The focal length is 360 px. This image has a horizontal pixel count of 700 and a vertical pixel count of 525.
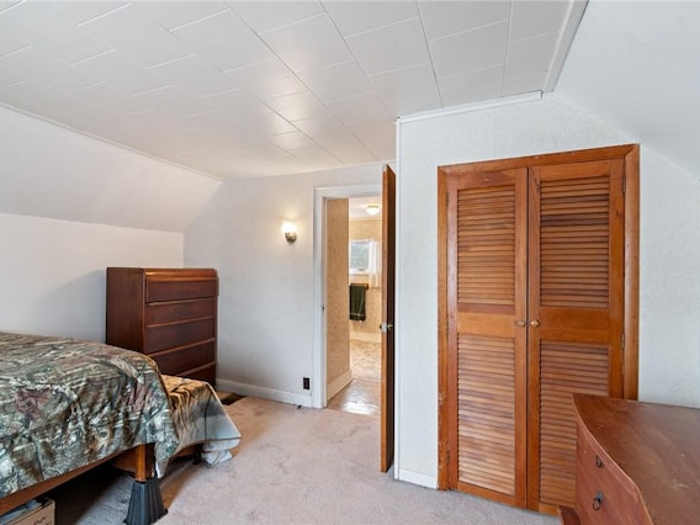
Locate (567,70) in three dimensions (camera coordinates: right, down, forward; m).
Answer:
(1.03, -0.91, 1.75)

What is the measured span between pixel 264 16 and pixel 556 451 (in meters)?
2.47

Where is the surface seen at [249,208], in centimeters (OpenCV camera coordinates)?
(-108, -57, 378)

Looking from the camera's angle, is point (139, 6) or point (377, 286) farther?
point (377, 286)

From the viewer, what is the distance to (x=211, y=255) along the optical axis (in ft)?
13.0

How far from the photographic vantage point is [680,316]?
1.79 meters

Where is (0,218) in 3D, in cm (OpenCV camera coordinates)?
(-264, -33, 259)

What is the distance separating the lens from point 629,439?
1120 millimetres

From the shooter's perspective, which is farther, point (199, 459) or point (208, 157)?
point (208, 157)

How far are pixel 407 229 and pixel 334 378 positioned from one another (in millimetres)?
2210

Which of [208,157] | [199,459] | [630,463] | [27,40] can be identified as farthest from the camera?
[208,157]

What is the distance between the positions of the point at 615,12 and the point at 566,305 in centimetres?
130

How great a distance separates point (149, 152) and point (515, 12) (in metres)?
2.79

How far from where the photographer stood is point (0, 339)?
2204 millimetres

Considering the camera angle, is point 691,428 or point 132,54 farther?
point 132,54

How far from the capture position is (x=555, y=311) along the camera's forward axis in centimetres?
196

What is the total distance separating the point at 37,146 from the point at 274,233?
1944 millimetres

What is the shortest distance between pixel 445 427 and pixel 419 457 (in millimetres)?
277

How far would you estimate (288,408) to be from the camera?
135 inches

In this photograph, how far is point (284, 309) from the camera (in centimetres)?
361

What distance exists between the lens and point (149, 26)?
140cm

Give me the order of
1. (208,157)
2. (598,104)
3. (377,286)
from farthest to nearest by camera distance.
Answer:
(377,286) > (208,157) > (598,104)

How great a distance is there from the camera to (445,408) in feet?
7.11
